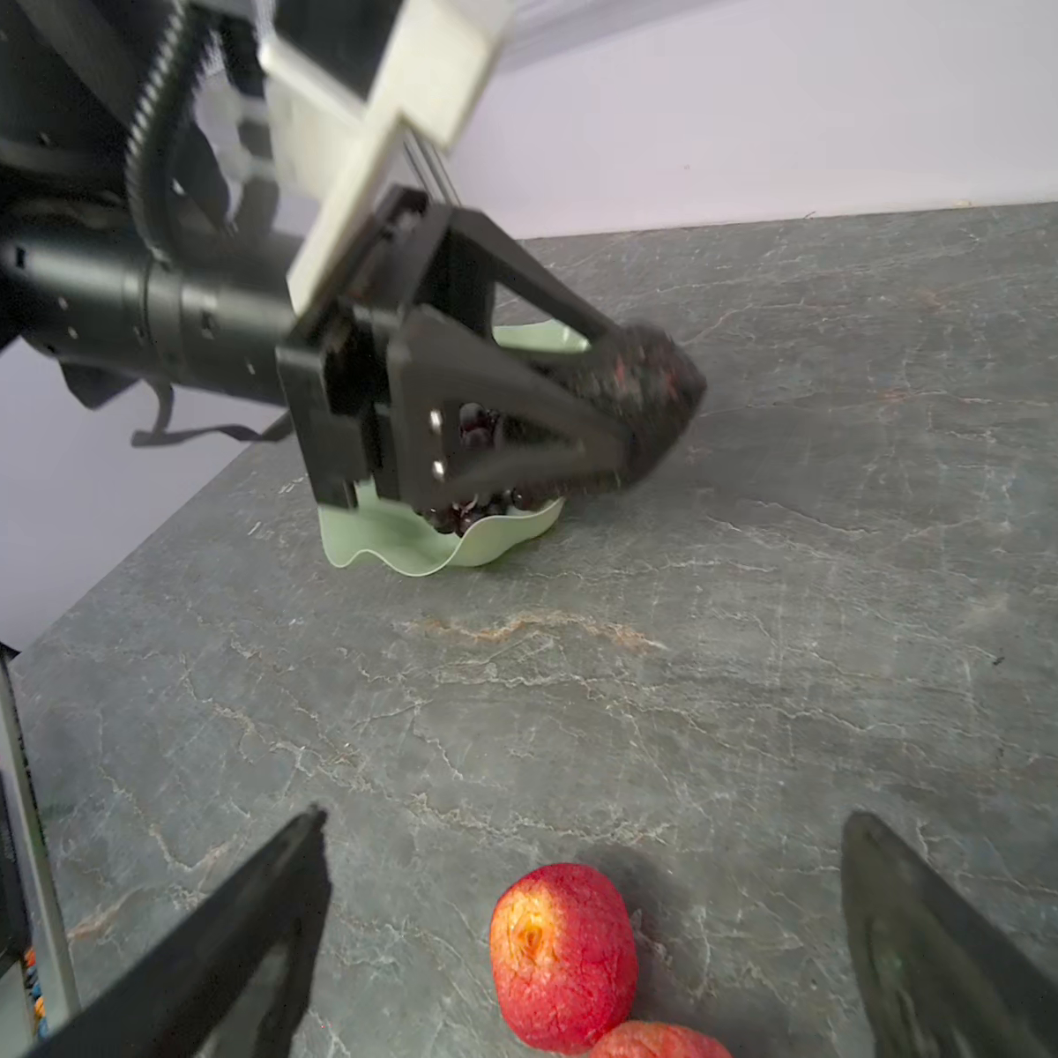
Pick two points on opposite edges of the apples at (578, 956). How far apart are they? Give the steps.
Real span ≈ 4.9 cm
Opposite edges: (492, 968), (635, 949)
Apparent span = √((635 − 492)² + (968 − 949)²) = 144 px
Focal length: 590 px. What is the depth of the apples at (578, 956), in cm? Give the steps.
Depth = focal length × real span / apparent span = 590 × 4.9 / 144 = 20.1 cm
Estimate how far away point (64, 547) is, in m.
0.654
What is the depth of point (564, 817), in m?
0.269
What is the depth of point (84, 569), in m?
0.669
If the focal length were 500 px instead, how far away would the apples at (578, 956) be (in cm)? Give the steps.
Depth = focal length × real span / apparent span = 500 × 4.9 / 144 = 17.0 cm
